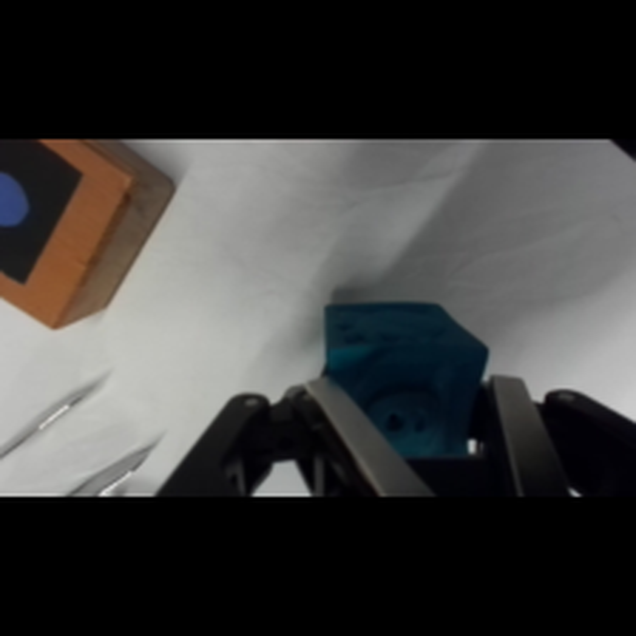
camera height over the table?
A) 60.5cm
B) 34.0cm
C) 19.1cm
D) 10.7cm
C)

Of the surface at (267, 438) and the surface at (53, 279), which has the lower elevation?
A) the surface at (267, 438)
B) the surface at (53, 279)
B)

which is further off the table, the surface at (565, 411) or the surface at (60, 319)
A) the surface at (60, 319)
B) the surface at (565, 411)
B)

